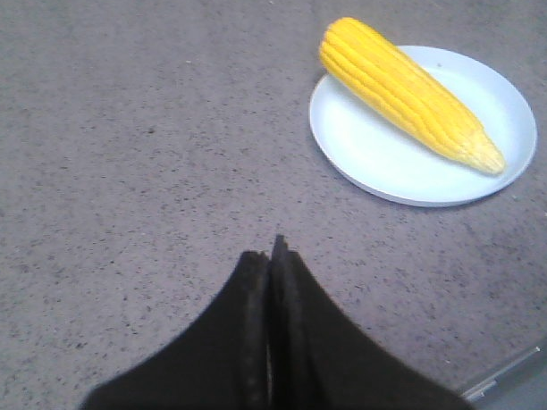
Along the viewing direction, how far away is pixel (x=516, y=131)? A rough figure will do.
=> 14 in
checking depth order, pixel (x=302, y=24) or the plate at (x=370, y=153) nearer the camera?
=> the plate at (x=370, y=153)
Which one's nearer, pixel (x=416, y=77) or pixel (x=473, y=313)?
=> pixel (x=473, y=313)
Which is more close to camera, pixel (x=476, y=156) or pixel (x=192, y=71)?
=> pixel (x=476, y=156)
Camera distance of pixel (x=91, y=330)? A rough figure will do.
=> 12 in
